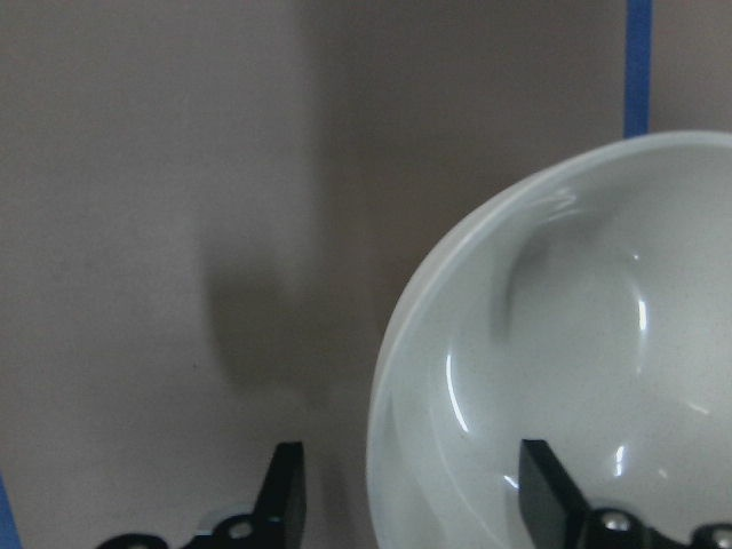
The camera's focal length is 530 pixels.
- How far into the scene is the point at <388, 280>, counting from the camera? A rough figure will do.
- Estimated at 8 inches.
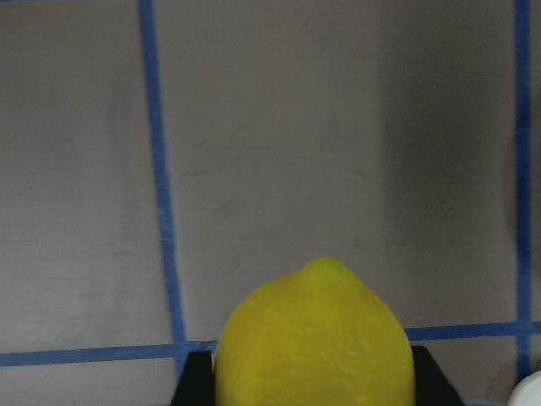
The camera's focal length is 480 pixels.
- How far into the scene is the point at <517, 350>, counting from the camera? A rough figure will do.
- Estimated at 13 inches.
